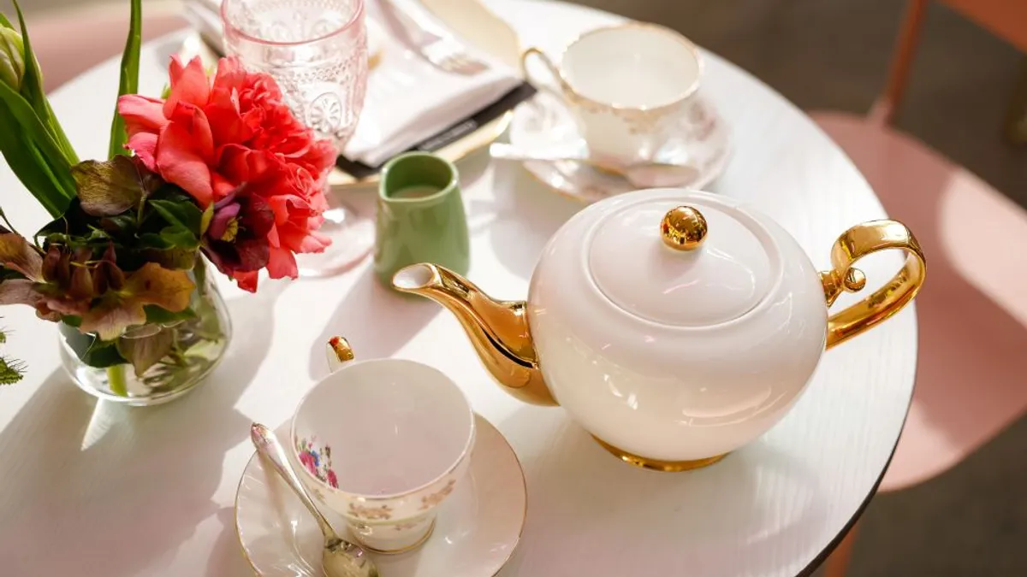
[request] Which is largest, the white teapot or the silver teaspoon at (x=625, y=172)? Format: JSON
[reply] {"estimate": "white teapot"}
[request] Check whether the gold rim teacup at (x=383, y=447) measures more than 5.5 inches from side to side. Format: JSON
[reply] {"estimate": false}
[request] Along its longest axis, how long is the floral saucer at (x=597, y=185) in inches? Format: JSON
[reply] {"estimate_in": 5.5}
